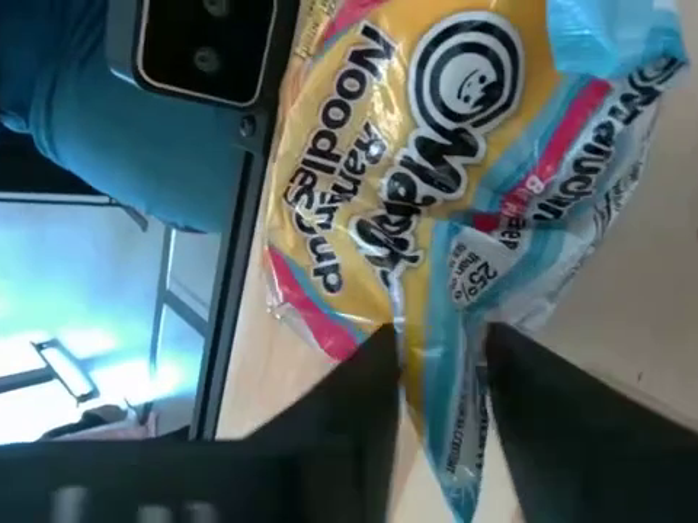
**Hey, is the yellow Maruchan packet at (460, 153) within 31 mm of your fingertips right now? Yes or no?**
No.

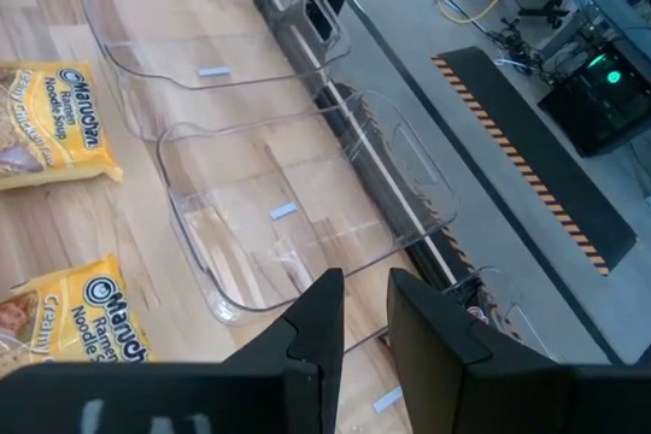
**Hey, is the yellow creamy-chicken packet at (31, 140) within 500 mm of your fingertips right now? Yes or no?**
Yes.

